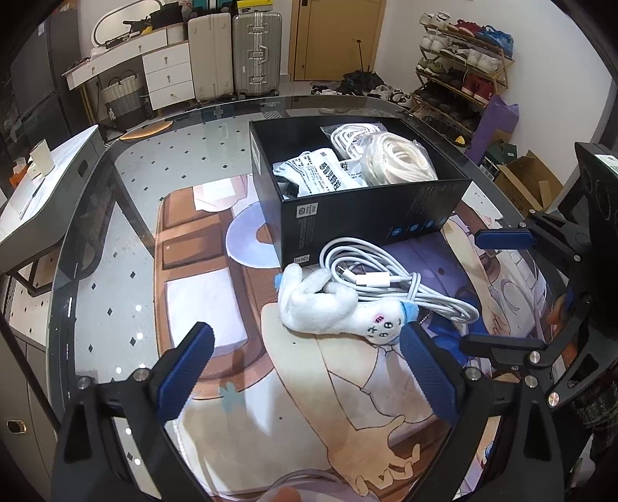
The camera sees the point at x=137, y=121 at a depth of 125.9 centimetres.
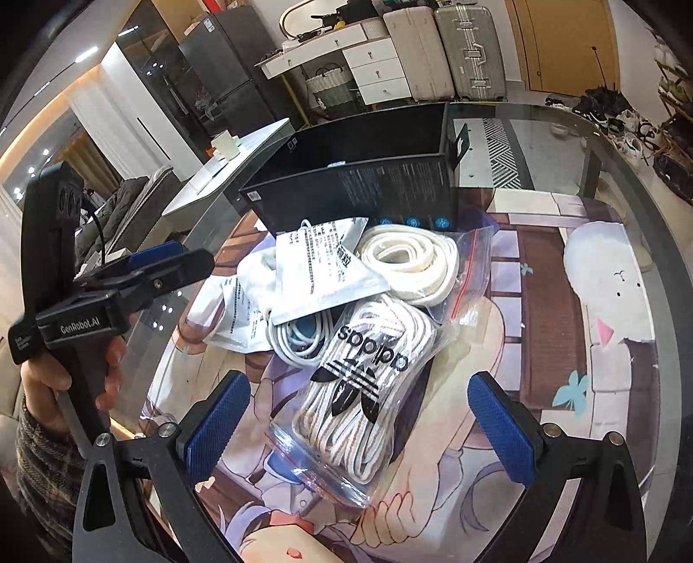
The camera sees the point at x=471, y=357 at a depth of 14.1 centimetres.
